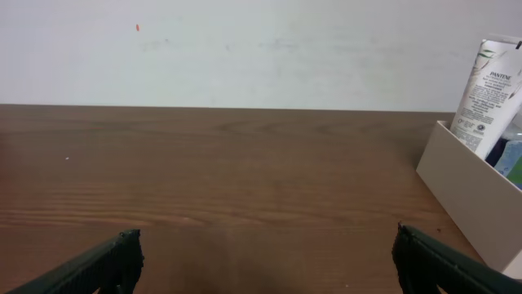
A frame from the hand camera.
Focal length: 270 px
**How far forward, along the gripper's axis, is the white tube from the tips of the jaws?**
Roughly 9.4 in.

